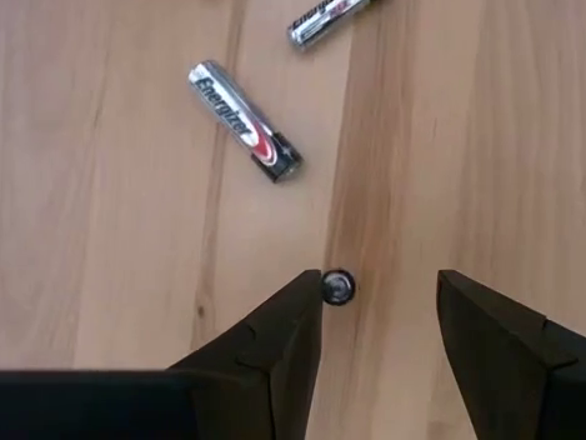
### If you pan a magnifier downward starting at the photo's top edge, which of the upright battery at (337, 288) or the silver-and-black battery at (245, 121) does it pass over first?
The silver-and-black battery.

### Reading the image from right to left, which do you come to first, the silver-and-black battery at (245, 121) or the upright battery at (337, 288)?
The upright battery.

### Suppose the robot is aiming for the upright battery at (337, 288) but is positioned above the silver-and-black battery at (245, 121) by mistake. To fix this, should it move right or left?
Right.

